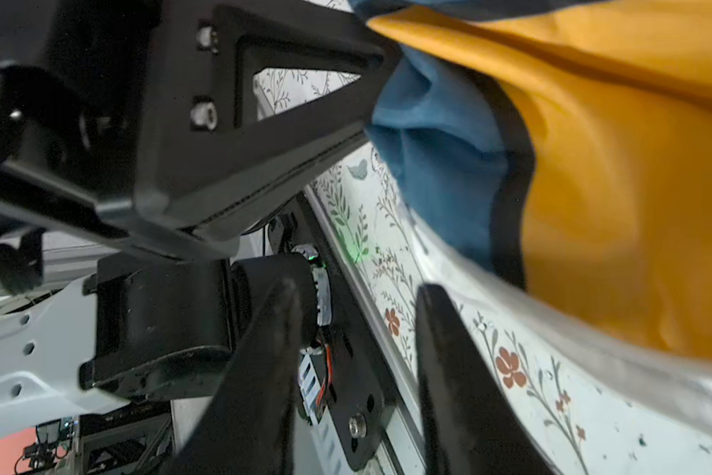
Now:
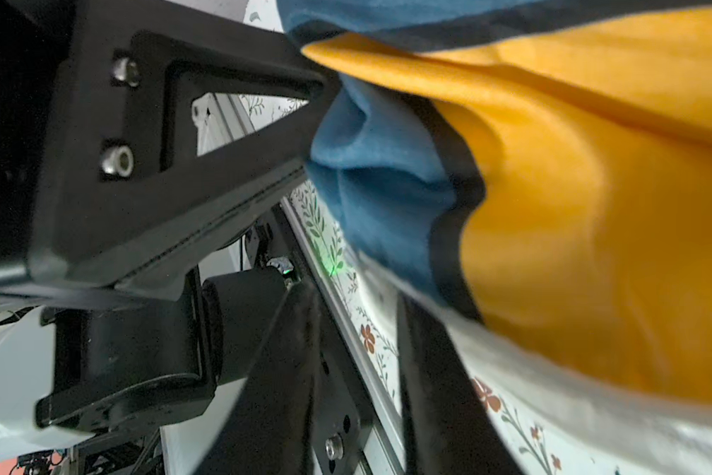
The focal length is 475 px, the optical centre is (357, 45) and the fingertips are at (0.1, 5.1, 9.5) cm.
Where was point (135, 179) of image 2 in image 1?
[219, 132]
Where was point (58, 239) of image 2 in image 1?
[160, 177]
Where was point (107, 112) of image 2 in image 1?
[195, 73]
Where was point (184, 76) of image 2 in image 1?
[249, 50]
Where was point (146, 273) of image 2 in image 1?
[220, 221]
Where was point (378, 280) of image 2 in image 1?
[432, 245]
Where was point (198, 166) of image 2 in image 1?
[271, 123]
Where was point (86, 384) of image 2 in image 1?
[125, 351]
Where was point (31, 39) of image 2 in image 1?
[131, 6]
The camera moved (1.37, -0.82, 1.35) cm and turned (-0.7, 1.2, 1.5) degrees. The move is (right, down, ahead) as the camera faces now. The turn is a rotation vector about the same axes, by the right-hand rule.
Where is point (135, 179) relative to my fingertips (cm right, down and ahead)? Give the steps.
Same point in image 1: (219, 132)
Lens distortion: small
Without the rotation = (219, 132) rotated by (0.7, -1.2, -1.5) degrees = (211, 130)
Shift in x = 211 - 135 = 76 px
Pixels from centre = 211 - 357 = -146 px
Depth = (focal length × move right - pixels from centre × move ahead) / shift = (475 × 1.37 - (-146) × 1.35) / 76 = (650.75 - (-197.1)) / 76 = 847.85 / 76 = 11.2 cm
Right of the camera ≈ -5.2 cm
Down from the camera ≈ 3.0 cm
Offset = (right, down, depth) - fingertips = (-5.2, 3.0, 11.2) - (0.1, 5.1, 9.5) = (-5.3, -2.1, 1.7) cm
Would closing now pinch that exact spot? no
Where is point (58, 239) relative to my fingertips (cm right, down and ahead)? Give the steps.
Same point in image 1: (160, 177)
Lens distortion: small
Without the rotation = (160, 177) rotated by (0.7, -1.2, -1.5) degrees = (152, 177)
Shift in x = 152 - 58 = 94 px
Pixels from centre = 152 - 357 = -205 px
Depth = (focal length × move right - pixels from centre × move ahead) / shift = (475 × 1.37 - (-205) × 1.35) / 94 = (650.75 - (-276.75)) / 94 = 927.5 / 94 = 9.9 cm
Right of the camera ≈ -6.2 cm
Down from the camera ≈ 3.8 cm
Offset = (right, down, depth) - fingertips = (-6.2, 3.8, 9.9) - (0.1, 5.1, 9.5) = (-6.3, -1.3, 0.4) cm
Would closing now pinch that exact spot? no
